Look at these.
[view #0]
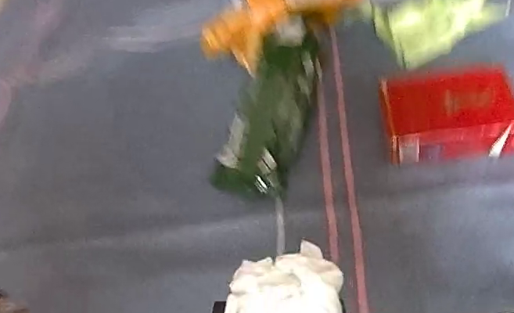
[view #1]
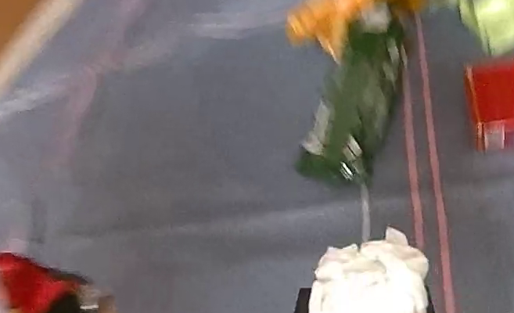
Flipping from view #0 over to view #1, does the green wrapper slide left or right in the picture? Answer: Right
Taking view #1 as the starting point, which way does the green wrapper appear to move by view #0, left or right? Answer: Left
